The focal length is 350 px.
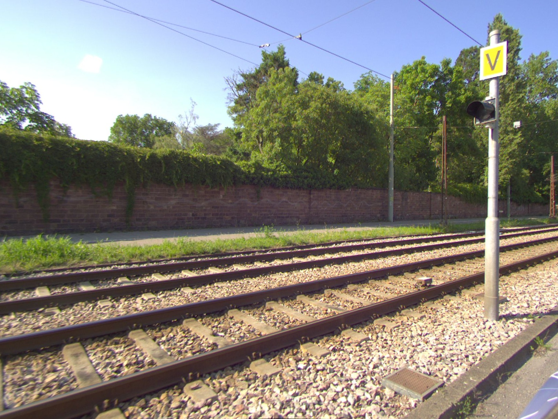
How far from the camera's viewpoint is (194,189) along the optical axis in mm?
15294

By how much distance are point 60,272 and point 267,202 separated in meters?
11.8

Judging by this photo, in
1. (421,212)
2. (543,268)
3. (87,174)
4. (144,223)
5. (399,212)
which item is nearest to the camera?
(543,268)

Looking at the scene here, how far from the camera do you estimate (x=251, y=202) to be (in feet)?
57.7

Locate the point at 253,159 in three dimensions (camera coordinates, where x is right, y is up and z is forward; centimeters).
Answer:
(-129, 248, 1782)

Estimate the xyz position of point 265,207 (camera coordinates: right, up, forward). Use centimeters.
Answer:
(-70, 12, 1814)

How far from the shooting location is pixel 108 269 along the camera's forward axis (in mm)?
7709

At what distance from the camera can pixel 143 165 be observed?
1376cm

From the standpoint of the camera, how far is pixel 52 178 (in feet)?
39.1

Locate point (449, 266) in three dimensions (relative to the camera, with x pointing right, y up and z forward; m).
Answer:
(4.27, -1.38, 8.63)

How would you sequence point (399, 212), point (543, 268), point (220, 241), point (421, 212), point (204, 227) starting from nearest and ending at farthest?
point (543, 268) → point (220, 241) → point (204, 227) → point (399, 212) → point (421, 212)

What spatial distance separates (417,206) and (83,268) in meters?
26.0

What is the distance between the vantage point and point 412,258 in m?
9.70

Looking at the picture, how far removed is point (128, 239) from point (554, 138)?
68.3 metres

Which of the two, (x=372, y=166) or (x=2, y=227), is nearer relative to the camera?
(x=2, y=227)

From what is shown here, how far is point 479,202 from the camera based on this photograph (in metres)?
35.8

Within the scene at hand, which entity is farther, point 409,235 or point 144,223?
point 409,235

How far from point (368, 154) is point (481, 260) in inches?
539

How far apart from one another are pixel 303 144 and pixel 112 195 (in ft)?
35.0

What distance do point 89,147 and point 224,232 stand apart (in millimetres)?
5849

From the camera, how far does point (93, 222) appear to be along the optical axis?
13.0m

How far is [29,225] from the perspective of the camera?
11.7m

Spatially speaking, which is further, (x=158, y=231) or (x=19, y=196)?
(x=158, y=231)
